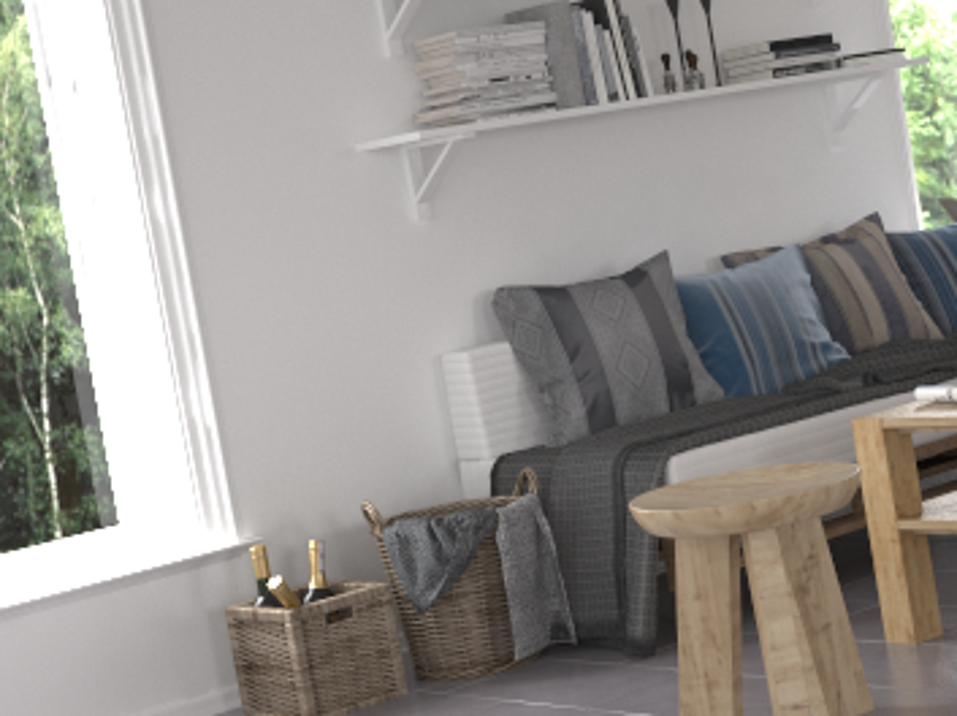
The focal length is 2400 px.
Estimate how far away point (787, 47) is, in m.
6.635
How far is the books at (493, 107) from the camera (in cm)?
603.6
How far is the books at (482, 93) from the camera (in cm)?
605.1
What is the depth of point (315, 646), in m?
5.339
